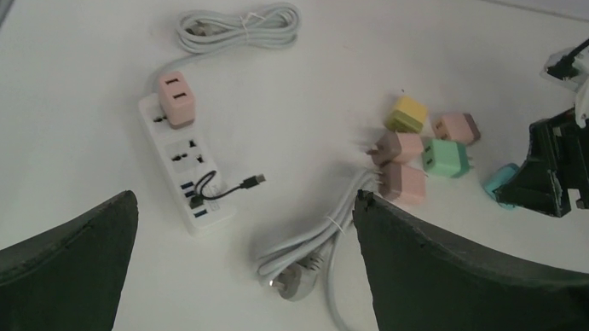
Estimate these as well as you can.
Sliding a ruler held flat across the picture from its bottom edge upward, which of the pink plug seen at [176, 93] or the teal plug seen at [447, 163] does the ruler reach first?
A. the pink plug
B. the teal plug
B
If the pink plug seen at [176, 93] must leave the photo by the nearest side, which way does it travel, left or right?
A. left
B. right
A
If someone viewed this photo upside down, would the white power strip seen at [180, 148] look higher than the pink plug seen at [176, 93] to them?
A. yes
B. no
A
To place a cup beside the white power strip seen at [180, 148] on the side away from the teal plug seen at [447, 163], should it go right or left of the white power strip seen at [180, 148] in the image?
A. right
B. left
B
